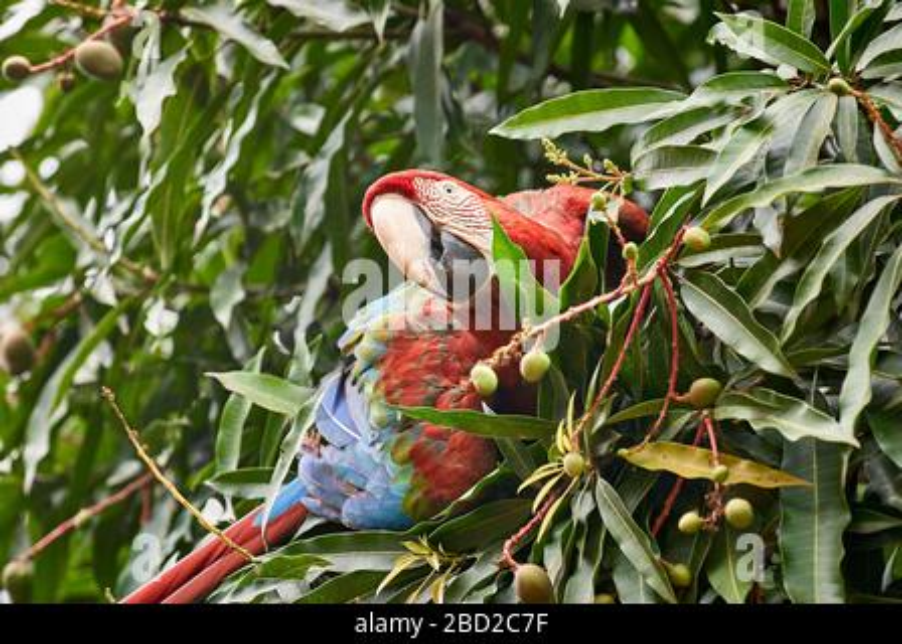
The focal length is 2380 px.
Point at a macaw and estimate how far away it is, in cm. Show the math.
Location: (401, 371)
Edge pixels: (196, 600), (534, 190)
Span in pixels = sqrt((534 - 196)^2 + (600 - 190)^2) = 531 px
Real span ≈ 43.8 cm
Distance from the camera = focal length * real span / span in pixels = 2380 * 43.8 / 531 = 196.3 cm
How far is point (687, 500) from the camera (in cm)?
177.9
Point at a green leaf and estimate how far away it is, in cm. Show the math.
Location: (588, 111)
Edge pixels: (492, 129), (683, 95)
Span in pixels = sqrt((683 - 492)^2 + (129 - 95)^2) = 194 px
Real span ≈ 15.4 cm
Distance from the camera = focal length * real span / span in pixels = 2380 * 15.4 / 194 = 188.9 cm
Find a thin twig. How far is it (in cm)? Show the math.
Location: (168, 481)
Edge pixels: (101, 389), (248, 560)
Span in pixels = sqrt((248 - 101)^2 + (560 - 389)^2) = 225 px
Real span ≈ 17.8 cm
Distance from the camera = focal length * real span / span in pixels = 2380 * 17.8 / 225 = 188.3 cm
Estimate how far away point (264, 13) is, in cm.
256.2
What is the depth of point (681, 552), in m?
1.736
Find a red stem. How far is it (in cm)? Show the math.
Location: (673, 357)
Edge pixels: (653, 437), (665, 270)
Span in pixels = sqrt((665 - 653)^2 + (437 - 270)^2) = 167 px
Real span ≈ 12.2 cm
Distance from the camera = focal length * real span / span in pixels = 2380 * 12.2 / 167 = 173.9 cm
